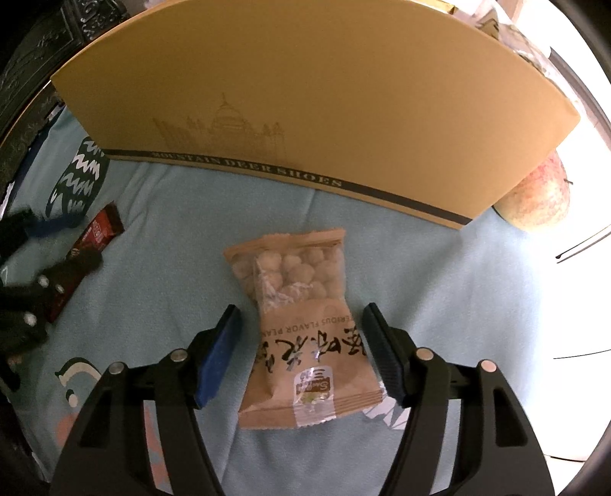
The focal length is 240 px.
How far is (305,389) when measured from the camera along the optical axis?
0.07 metres

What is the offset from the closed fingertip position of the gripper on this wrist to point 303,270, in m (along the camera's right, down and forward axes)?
(-0.001, -0.029, -0.040)

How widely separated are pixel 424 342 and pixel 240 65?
152 mm

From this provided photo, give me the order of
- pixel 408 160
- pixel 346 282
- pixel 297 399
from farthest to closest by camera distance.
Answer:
pixel 346 282, pixel 408 160, pixel 297 399

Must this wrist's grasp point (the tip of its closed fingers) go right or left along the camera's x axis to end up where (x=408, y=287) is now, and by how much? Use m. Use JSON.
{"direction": "right", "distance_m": 0.054}

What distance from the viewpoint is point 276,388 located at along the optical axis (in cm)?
7.3

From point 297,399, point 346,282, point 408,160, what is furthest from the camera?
point 346,282

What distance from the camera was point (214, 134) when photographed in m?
0.11

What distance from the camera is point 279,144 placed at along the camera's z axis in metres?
0.11

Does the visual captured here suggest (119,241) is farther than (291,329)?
Yes

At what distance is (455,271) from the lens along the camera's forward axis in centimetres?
11.6

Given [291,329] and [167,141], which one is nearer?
[291,329]

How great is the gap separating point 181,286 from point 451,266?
0.15 metres

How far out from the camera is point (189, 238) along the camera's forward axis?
0.404 feet

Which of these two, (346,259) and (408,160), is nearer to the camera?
(408,160)

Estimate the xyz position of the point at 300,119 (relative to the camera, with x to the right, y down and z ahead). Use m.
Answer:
(-0.001, -0.055, 0.089)

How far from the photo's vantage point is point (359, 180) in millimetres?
116

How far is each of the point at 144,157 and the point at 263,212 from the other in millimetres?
112

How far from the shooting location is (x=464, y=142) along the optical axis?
2.80 inches

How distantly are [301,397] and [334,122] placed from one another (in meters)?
0.11

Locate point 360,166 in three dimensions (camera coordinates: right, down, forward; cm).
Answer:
(2.8, -4.0, 10.7)

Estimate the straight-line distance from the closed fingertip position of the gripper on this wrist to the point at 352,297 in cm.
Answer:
3.1

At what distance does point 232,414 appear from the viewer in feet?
0.30

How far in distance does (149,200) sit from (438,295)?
0.19m

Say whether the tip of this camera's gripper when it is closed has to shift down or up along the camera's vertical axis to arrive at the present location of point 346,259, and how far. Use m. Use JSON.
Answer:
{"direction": "up", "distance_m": 0.032}

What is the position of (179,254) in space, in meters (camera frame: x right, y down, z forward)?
(-0.070, 0.003, 0.120)
